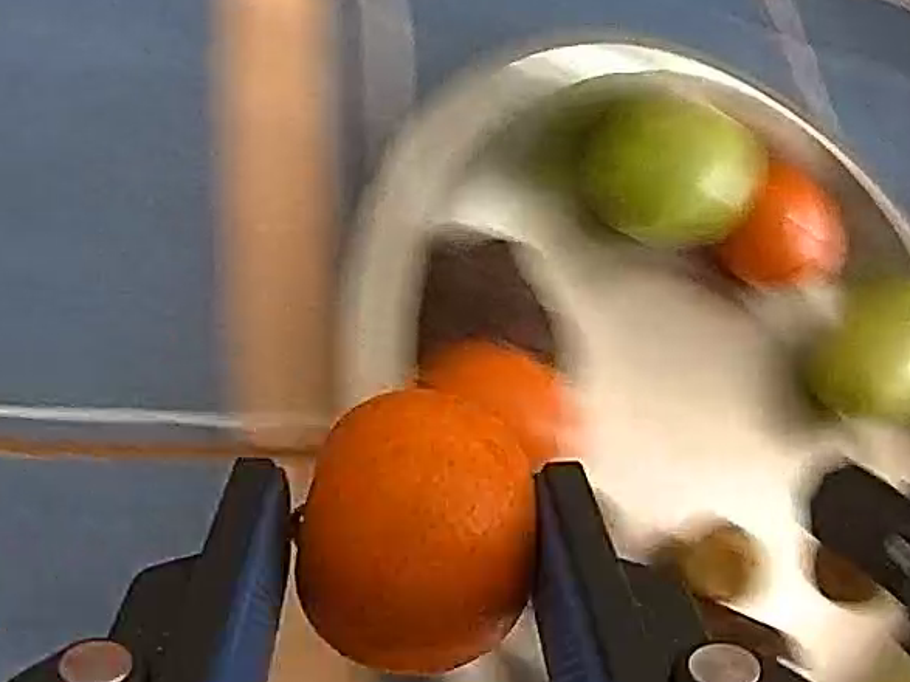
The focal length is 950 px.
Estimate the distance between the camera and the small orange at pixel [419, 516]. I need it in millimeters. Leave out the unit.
102

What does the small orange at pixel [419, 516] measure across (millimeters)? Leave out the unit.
27

